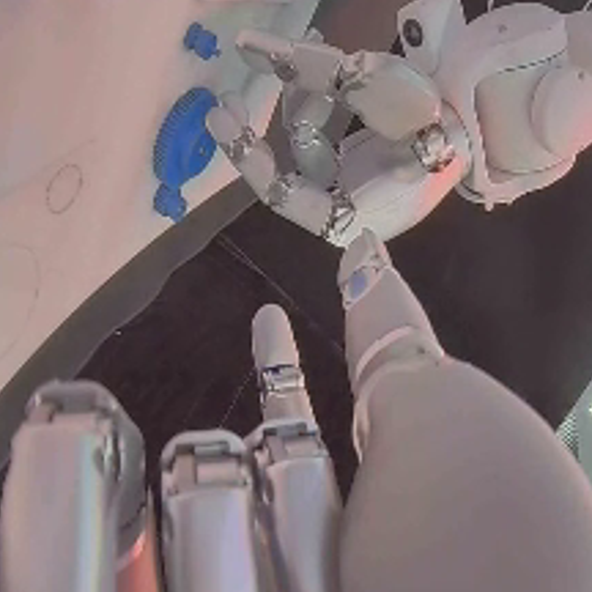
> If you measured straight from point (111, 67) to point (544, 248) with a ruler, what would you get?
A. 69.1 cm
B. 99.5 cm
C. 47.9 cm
B. 99.5 cm
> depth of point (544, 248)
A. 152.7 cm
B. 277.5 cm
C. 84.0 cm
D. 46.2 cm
C. 84.0 cm
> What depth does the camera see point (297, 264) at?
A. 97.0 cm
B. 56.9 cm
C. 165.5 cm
A. 97.0 cm
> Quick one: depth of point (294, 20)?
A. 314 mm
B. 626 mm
A. 314 mm
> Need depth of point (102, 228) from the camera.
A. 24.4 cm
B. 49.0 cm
A. 24.4 cm
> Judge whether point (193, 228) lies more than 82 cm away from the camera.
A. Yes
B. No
B. No
